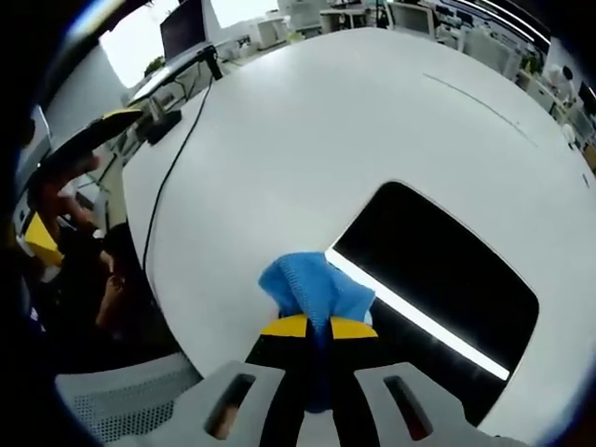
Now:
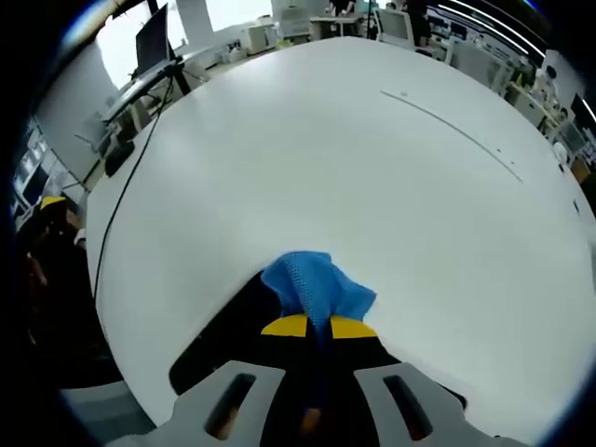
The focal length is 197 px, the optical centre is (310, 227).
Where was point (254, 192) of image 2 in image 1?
[355, 132]
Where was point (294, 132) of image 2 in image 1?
[369, 96]
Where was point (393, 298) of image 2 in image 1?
[476, 206]
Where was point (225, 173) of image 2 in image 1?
[319, 120]
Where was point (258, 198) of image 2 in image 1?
[360, 136]
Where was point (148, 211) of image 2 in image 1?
[229, 155]
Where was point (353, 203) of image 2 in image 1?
[433, 144]
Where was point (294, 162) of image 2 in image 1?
[380, 115]
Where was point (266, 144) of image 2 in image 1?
[349, 102]
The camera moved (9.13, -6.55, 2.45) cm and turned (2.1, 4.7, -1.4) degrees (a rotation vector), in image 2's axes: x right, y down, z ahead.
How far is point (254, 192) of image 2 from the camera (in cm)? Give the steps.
Match in image 1: (355, 132)
Lens distortion: too large to triangulate
Depth by eye ≈ 18.4 cm
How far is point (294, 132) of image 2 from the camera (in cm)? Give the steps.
Match in image 1: (369, 96)
Lens distortion: too large to triangulate
Depth by eye ≈ 22.2 cm
